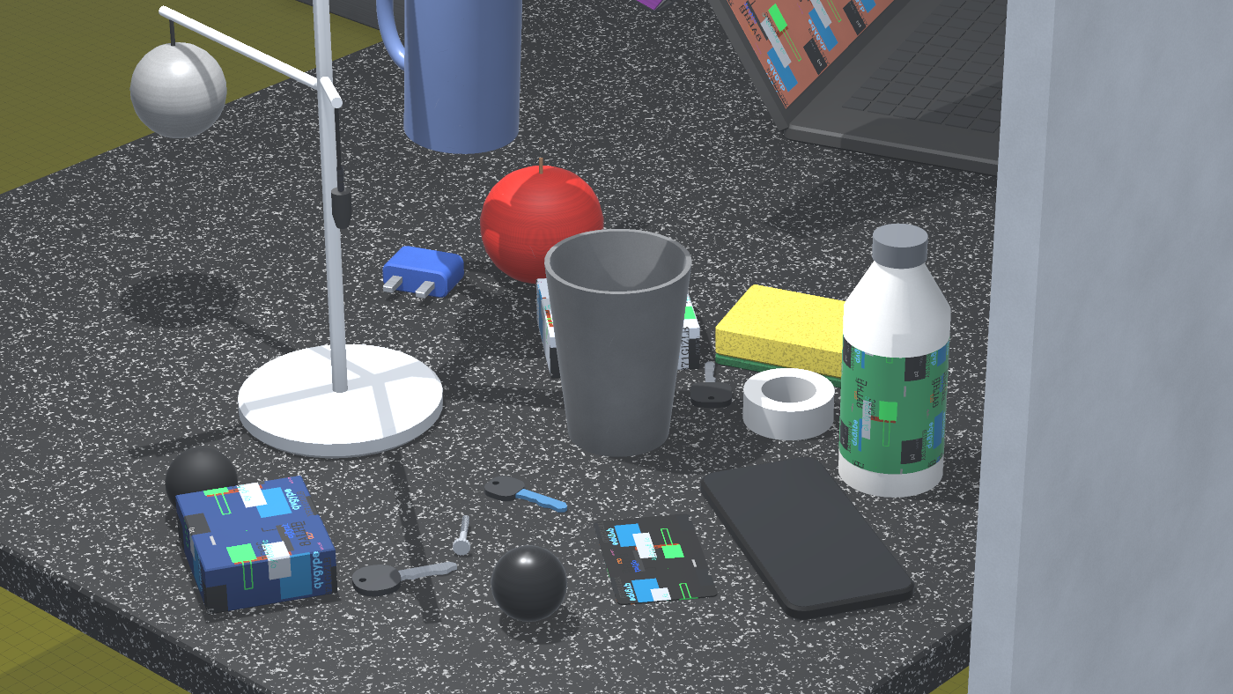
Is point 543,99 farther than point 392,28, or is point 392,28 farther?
point 543,99

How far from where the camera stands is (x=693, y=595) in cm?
169.4

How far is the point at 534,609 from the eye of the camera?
1.654m

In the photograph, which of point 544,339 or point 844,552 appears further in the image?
point 544,339

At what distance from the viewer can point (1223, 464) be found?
1.324 meters

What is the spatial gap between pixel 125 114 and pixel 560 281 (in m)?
2.184

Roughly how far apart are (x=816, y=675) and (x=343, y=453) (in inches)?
13.36

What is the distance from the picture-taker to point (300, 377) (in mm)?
1883

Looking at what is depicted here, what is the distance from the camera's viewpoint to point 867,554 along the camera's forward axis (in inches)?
67.56

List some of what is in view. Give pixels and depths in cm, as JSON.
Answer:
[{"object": "key", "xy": [393, 578], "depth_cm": 170.5}, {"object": "box", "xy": [255, 544], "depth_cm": 168.9}]

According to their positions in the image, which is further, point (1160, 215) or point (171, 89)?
point (171, 89)

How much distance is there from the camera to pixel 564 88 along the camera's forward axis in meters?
2.298

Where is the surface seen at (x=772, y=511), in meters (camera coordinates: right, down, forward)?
(0.086, 0.090, 1.756)

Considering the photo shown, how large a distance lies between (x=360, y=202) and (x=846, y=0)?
42.5 centimetres

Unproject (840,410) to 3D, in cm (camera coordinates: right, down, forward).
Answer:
(12.6, 3.6, 179.1)

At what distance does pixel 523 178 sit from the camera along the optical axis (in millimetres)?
1995

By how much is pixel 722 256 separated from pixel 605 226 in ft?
0.288

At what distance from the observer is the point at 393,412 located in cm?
184.5
